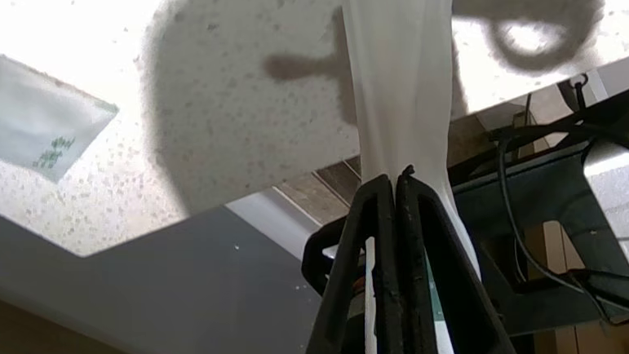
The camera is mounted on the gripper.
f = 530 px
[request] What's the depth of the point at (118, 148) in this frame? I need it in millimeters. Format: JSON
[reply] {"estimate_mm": 275}
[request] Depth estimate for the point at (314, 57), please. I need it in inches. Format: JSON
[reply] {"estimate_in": 8}
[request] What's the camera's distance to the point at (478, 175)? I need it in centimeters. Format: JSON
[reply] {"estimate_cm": 32}
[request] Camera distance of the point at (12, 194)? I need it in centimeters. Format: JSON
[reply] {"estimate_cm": 33}
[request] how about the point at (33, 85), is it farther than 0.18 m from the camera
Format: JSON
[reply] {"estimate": true}
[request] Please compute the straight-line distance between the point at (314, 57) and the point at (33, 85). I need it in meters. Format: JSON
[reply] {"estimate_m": 0.12}
